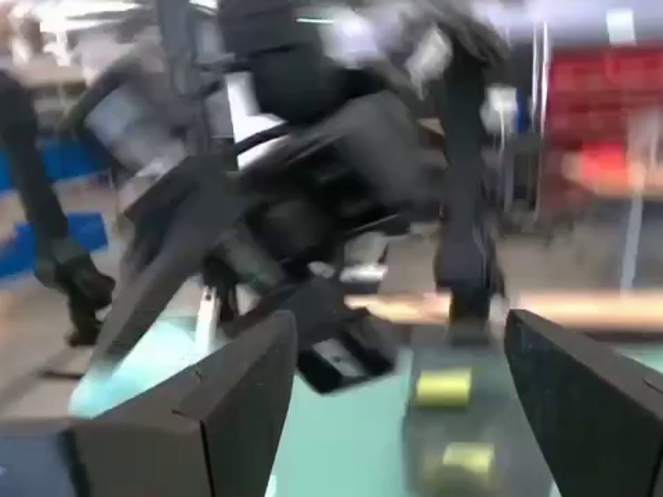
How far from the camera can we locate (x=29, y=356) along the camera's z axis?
7.319 ft

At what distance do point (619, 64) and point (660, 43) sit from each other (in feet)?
1.014

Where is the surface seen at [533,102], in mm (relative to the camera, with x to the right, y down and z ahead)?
(1755, -1263, 3767)

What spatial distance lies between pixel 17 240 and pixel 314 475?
9.603 feet

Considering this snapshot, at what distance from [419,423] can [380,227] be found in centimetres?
34.9

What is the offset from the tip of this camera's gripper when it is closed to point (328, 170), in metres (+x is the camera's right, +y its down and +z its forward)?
(-0.018, -0.054, 0.091)

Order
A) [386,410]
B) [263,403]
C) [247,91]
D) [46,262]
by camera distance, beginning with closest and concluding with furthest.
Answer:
[263,403] → [247,91] → [386,410] → [46,262]

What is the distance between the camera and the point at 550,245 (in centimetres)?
352.2

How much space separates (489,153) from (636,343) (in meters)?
0.322

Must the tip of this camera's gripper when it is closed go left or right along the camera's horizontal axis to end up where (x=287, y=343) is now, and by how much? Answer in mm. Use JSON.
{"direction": "left", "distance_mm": 26}

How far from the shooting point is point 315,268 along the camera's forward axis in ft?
0.691

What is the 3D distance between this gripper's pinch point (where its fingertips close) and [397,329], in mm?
568

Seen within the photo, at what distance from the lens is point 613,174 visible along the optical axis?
2126 millimetres

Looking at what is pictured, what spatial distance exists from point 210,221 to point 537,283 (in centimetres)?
302.4

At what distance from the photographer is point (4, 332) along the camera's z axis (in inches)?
99.59

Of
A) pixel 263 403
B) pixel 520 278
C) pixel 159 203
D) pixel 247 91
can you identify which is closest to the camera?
pixel 263 403

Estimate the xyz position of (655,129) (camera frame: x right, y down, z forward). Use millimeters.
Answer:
(1653, -610, 2171)

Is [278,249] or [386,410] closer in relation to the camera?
[278,249]

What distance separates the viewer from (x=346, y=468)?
43.3 cm

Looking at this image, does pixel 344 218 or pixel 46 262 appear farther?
pixel 46 262

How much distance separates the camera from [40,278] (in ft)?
2.209

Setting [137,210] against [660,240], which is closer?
[137,210]

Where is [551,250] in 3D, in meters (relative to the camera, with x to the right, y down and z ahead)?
(1.736, 0.016, 3.413)

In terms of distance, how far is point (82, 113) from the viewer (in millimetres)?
181

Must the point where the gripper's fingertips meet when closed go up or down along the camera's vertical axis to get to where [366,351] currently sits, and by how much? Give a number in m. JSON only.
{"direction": "down", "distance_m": 0.032}

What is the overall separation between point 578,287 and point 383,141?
2973mm

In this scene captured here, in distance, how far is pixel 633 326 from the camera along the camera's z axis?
61.0 centimetres
